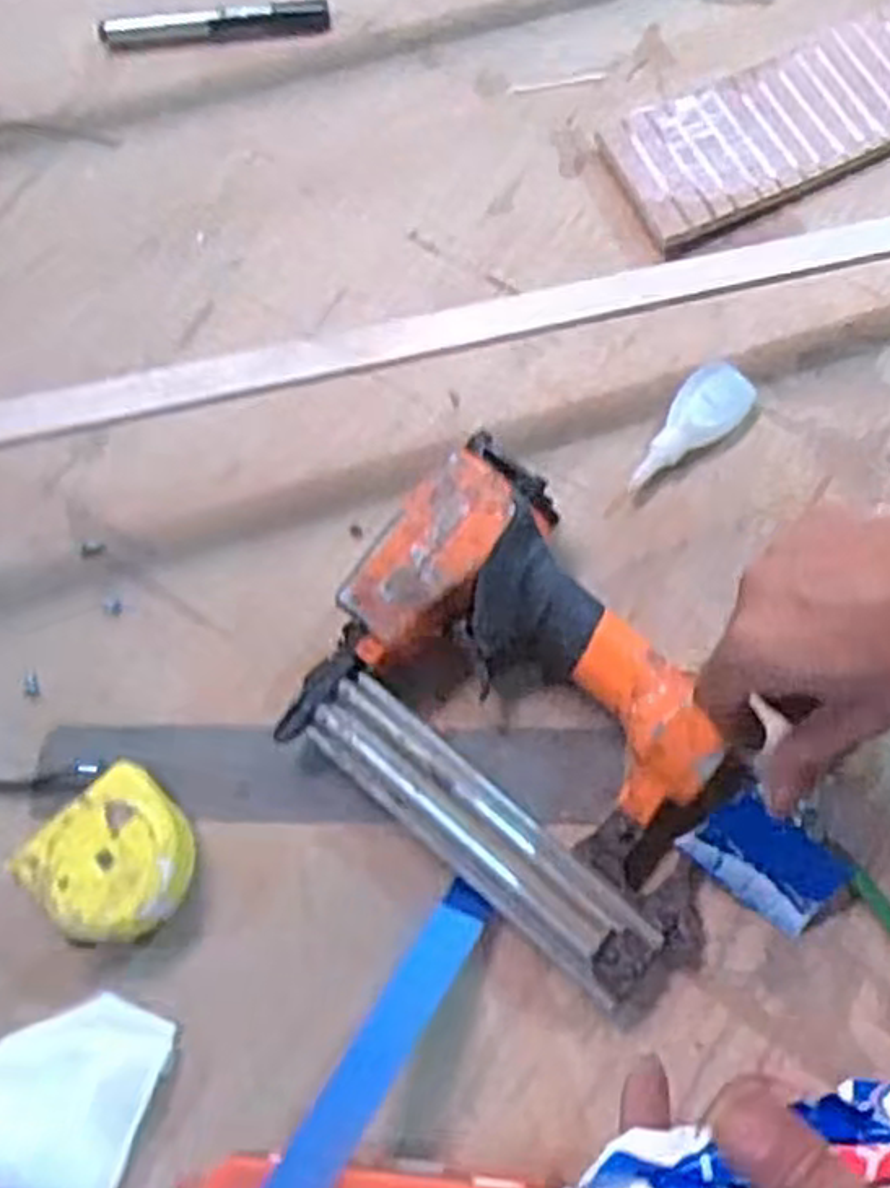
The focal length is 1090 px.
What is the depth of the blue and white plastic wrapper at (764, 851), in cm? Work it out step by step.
Edge pixels: (711, 813), (834, 911)
True span: about 7.3 cm
Span in pixels = sqrt((834 - 711)^2 + (911 - 813)^2) = 157 px
Distance = focal length * true span / span in pixels = 1090 * 7.3 / 157 = 50.7 cm
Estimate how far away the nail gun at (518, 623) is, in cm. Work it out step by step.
Edge pixels: (336, 592), (693, 888)
True span: about 21.8 cm
Span in pixels = sqrt((693 - 336)^2 + (888 - 592)^2) = 464 px
Distance = focal length * true span / span in pixels = 1090 * 21.8 / 464 = 51.2 cm
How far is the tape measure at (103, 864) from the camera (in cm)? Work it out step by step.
Edge pixels: (50, 922), (182, 810)
True span: about 8.0 cm
Span in pixels = sqrt((182 - 50)^2 + (922 - 810)^2) = 173 px
Distance = focal length * true span / span in pixels = 1090 * 8.0 / 173 = 50.4 cm
